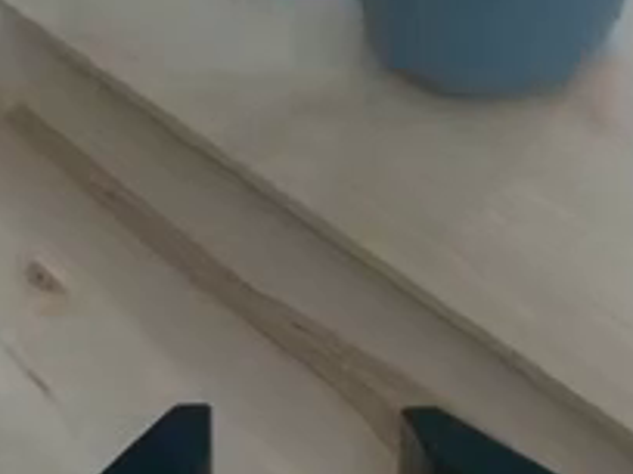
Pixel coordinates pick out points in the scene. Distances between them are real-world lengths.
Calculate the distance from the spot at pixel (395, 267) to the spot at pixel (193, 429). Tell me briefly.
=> Somewhere around 213mm.
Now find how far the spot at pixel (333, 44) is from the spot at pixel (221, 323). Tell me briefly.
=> Straight line: 104mm.
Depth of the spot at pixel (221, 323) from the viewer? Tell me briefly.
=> Depth: 357mm.
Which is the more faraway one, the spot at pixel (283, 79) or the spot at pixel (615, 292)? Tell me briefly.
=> Looks like the spot at pixel (283, 79).
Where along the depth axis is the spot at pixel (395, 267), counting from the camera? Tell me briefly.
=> Depth: 308mm.
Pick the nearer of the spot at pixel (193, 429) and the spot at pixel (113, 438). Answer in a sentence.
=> That would be the spot at pixel (193, 429).
